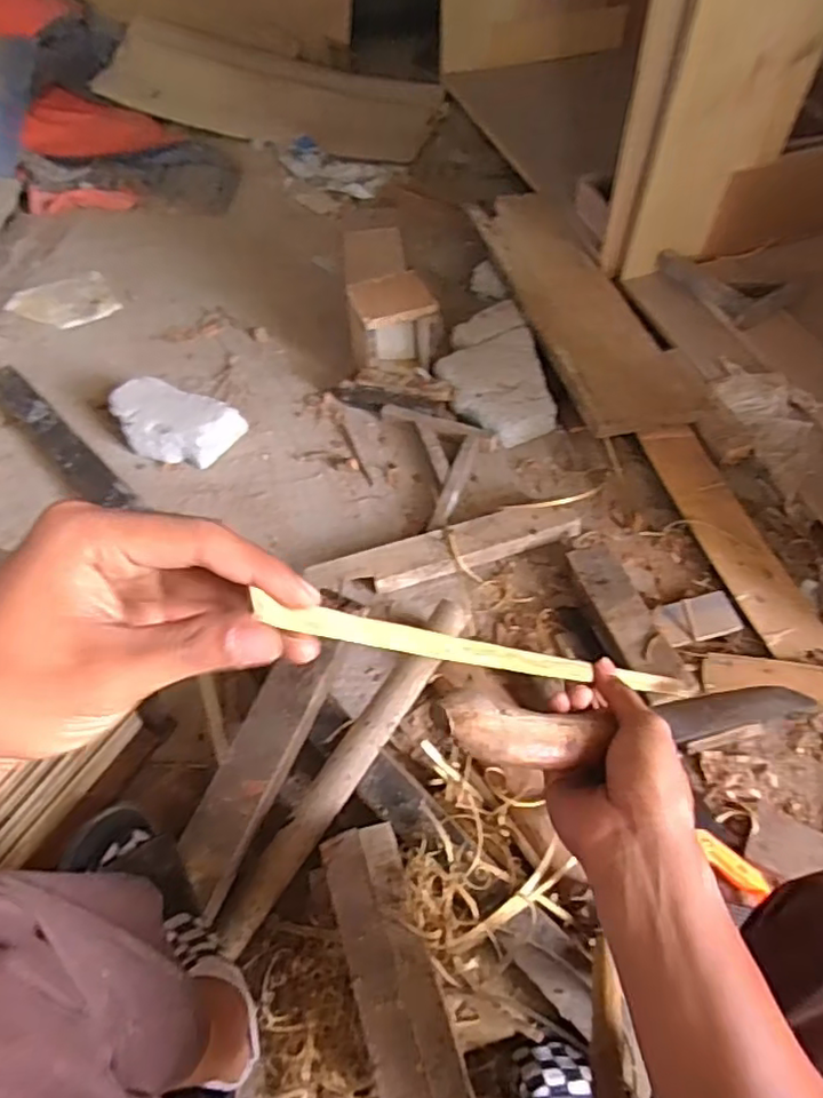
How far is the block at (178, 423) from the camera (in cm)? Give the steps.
Endpoints: (110, 393), (241, 439)
Physical size ~ 23.2 cm
Size in the image = sqrt((241 - 110)**2 + (439 - 393)**2) = 139 px
Focal length ~ 690 px
Distance = focal length * physical size / size in the image = 690 * 23.2 / 139 = 115.2 cm
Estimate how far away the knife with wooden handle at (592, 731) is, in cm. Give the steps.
Endpoints: (445, 714), (816, 709)
Physical size ~ 25.8 cm
Size in the image = sqrt((816 - 445)**2 + (714 - 709)**2) = 371 px
Distance = focal length * physical size / size in the image = 690 * 25.8 / 371 = 48.0 cm
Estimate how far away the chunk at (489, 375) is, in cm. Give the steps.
Endpoints: (474, 315), (536, 440)
Physical size ~ 24.2 cm
Size in the image = sqrt((536 - 474)**2 + (440 - 315)**2) = 140 px
Distance = focal length * physical size / size in the image = 690 * 24.2 / 140 = 119.3 cm
